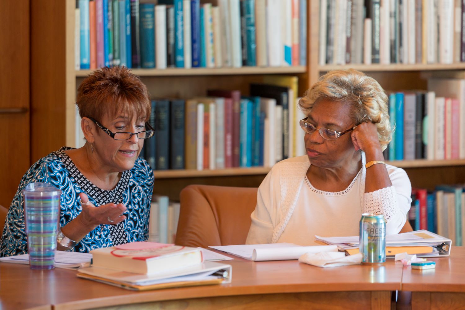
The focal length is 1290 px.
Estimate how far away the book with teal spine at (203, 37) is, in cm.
588.3
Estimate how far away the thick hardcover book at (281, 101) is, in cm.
624.2
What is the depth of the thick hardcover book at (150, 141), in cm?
588.3
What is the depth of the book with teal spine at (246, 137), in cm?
615.2
